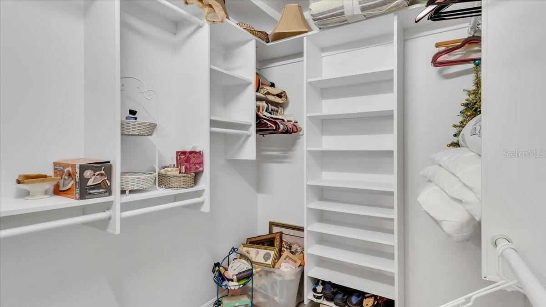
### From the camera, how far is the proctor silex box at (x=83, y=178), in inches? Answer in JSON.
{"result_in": 66.6}

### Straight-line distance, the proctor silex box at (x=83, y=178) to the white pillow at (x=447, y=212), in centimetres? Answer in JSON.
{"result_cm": 179.6}

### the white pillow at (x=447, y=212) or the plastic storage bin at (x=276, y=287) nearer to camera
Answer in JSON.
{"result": "white pillow"}

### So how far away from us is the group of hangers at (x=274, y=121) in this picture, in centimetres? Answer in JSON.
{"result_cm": 283.1}

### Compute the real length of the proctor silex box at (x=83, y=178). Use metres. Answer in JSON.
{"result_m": 0.298}

